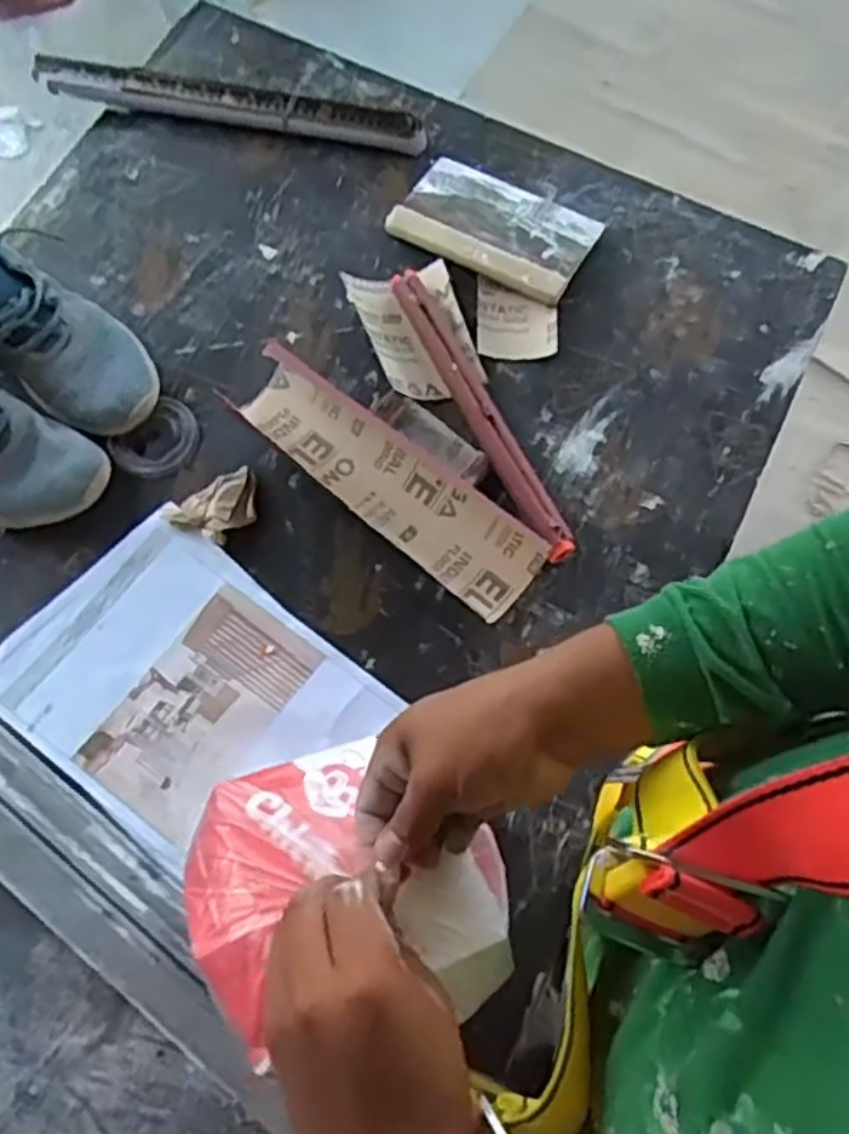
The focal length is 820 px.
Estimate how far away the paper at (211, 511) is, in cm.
73.7
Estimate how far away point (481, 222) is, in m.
0.82
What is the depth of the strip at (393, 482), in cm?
72.8
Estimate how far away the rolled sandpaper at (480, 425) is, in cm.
77.1
